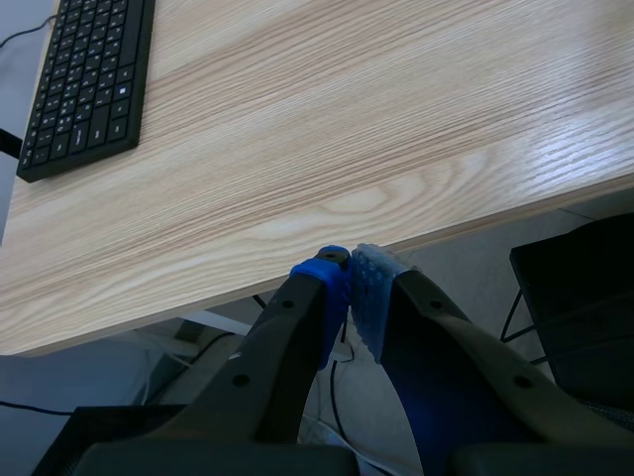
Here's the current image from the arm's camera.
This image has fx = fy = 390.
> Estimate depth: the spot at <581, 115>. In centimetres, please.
18.1cm.
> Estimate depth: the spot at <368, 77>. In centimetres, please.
23.7cm.
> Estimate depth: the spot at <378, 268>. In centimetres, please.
10.6cm.
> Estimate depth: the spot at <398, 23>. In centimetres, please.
24.3cm.
